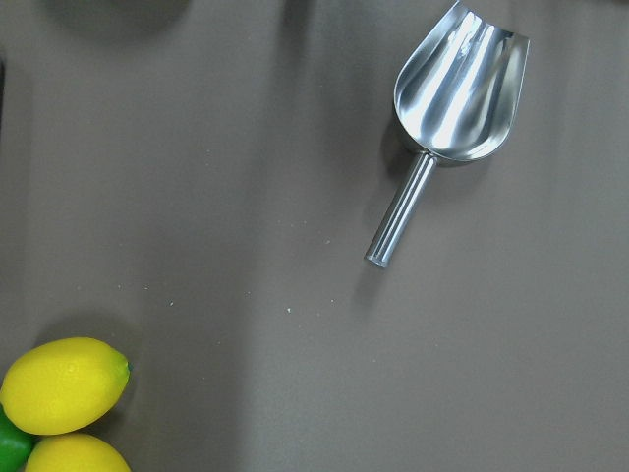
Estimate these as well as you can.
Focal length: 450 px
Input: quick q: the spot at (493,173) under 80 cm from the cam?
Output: Yep
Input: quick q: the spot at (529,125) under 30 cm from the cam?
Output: Nope
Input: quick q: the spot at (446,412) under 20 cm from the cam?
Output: Nope
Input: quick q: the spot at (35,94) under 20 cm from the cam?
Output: Nope
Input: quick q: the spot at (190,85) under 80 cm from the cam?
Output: Yep
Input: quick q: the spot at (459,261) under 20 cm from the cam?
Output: Nope
